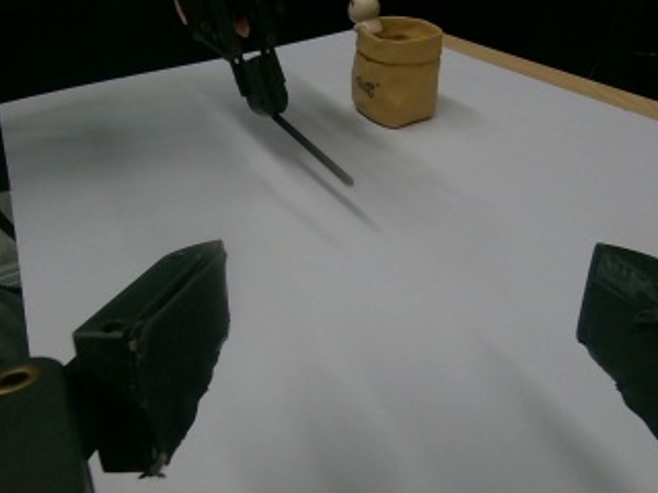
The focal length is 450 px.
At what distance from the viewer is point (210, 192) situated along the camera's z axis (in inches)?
13.39

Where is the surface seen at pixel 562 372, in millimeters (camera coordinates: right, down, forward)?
(108, 59, 199)

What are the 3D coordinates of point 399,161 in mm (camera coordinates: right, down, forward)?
(57, -69, 356)

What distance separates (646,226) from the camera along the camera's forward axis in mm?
272

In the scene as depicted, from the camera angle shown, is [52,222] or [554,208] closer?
[554,208]

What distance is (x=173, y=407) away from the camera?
2.99 inches

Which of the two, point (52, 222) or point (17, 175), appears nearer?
point (52, 222)

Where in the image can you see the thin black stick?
(311, 150)

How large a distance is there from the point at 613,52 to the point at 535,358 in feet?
5.130

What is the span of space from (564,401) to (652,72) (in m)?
1.732

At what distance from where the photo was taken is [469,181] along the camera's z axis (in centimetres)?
32.7

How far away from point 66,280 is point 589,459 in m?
0.288

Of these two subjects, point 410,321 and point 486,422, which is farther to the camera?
point 410,321

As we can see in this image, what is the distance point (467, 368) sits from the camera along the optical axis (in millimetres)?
206

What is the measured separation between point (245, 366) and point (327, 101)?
31.6 cm

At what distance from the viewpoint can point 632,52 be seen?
4.544 feet

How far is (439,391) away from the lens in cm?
19.8

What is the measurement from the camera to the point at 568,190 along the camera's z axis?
309 millimetres
